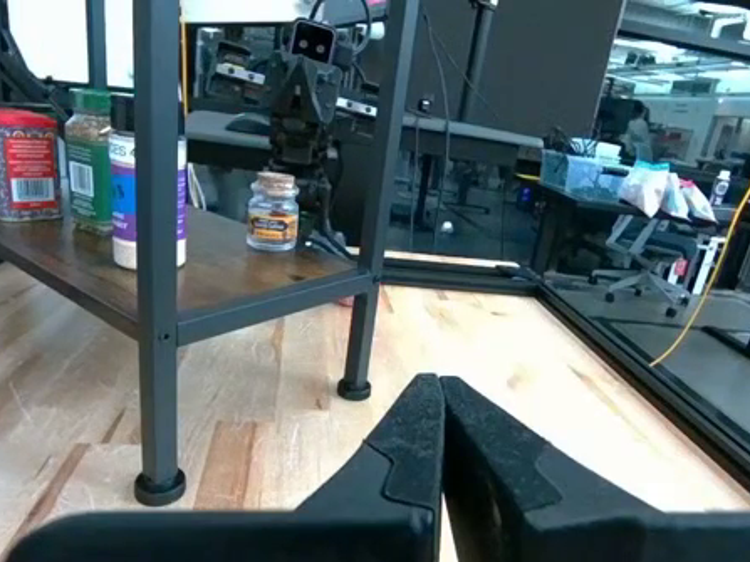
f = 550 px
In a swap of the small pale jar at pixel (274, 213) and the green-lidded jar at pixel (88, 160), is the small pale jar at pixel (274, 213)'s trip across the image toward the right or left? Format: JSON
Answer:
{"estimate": "left"}
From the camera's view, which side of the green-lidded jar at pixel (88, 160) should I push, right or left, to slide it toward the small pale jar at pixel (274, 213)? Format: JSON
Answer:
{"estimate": "left"}
